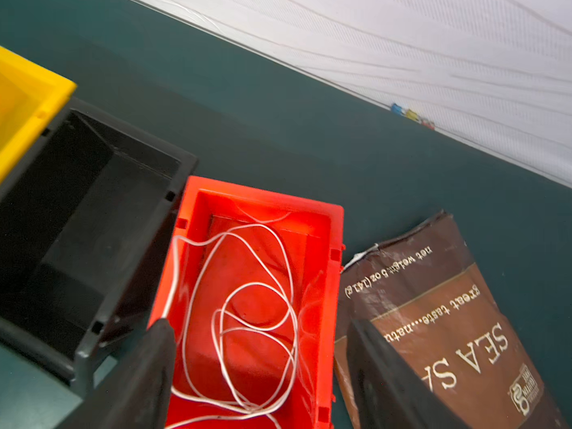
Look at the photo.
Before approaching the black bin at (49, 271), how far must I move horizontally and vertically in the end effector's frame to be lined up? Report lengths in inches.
Left 7.7in, then down 3.8in.
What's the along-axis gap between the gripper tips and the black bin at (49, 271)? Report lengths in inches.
5.0in.
